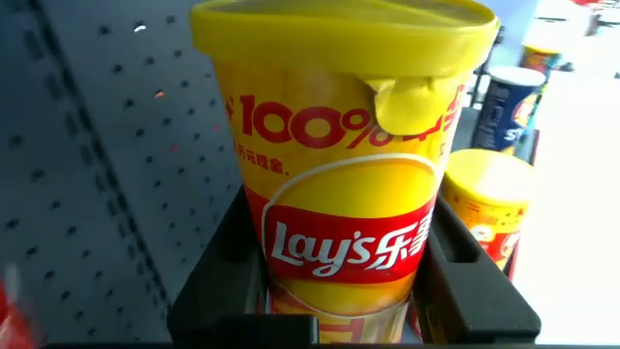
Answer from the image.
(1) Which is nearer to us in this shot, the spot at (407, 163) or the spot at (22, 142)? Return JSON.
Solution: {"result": "spot at (407, 163)"}
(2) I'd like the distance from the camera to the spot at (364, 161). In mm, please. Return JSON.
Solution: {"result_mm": 63}
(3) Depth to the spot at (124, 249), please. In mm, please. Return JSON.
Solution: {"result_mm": 290}
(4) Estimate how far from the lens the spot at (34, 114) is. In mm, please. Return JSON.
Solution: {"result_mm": 209}
